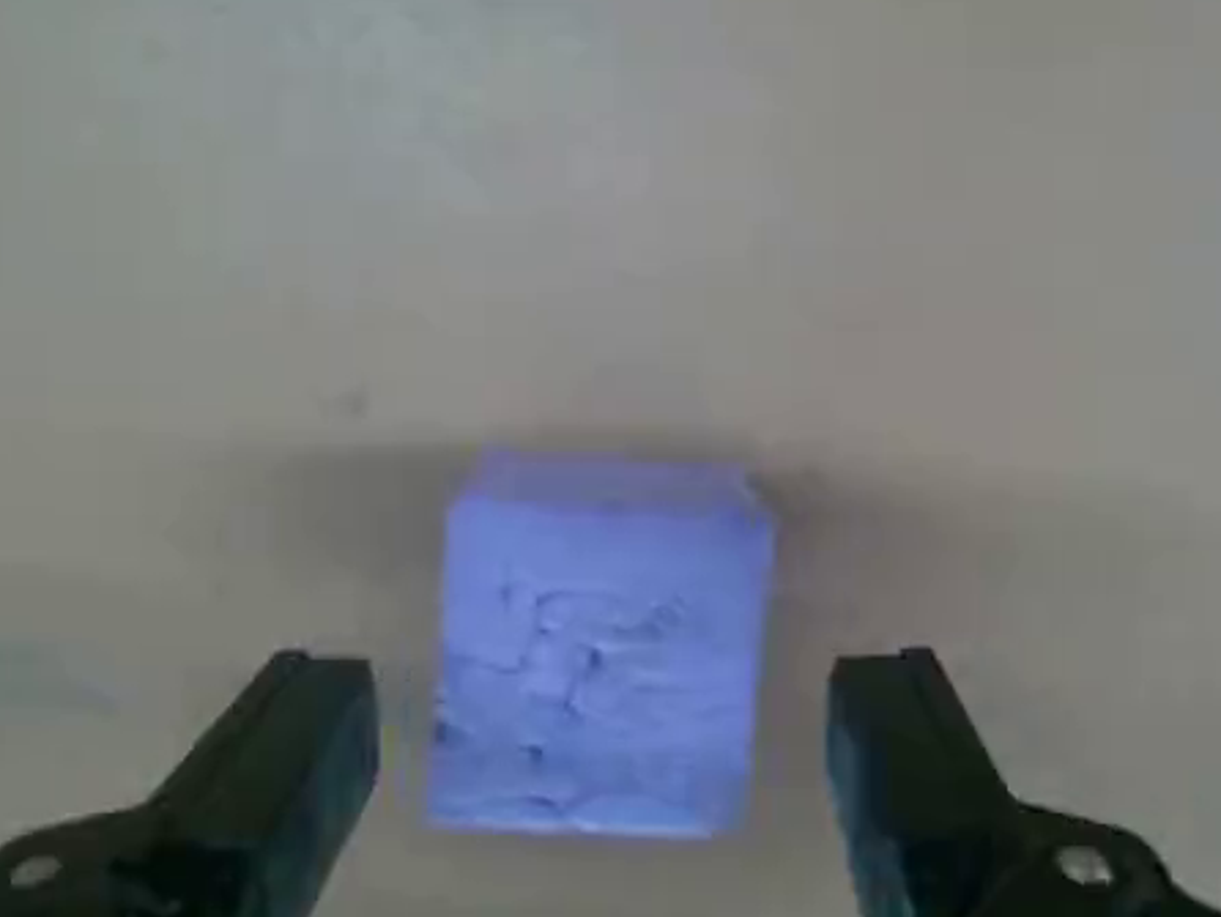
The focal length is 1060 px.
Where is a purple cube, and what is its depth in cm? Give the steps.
Pixel: (603, 578)
Opposite edges: (445, 637), (759, 657)
Apparent size = √((759 - 445)² + (657 - 637)²) = 315 px
Actual size ≈ 5.4 cm
Depth = focal length × actual size / apparent size = 1060 × 5.4 / 315 = 18.2 cm
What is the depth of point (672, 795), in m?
0.181
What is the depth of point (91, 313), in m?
0.236
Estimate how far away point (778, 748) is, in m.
0.248
